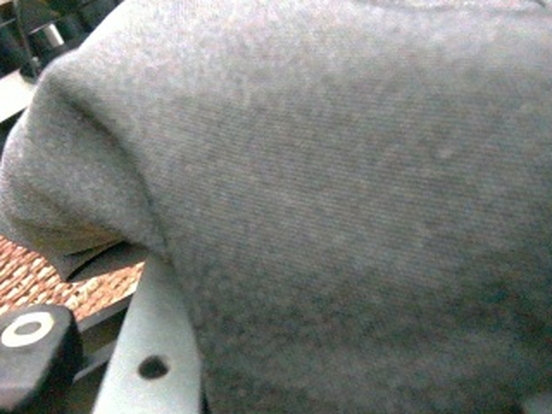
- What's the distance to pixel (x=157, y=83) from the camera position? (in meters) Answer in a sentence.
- In camera coordinates, pixel (x=157, y=83) has a depth of 0.064m.
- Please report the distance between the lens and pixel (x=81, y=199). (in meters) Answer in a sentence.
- The camera is separated from pixel (x=81, y=199) by 0.074m.
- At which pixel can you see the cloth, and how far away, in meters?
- (x=388, y=216), 0.055m
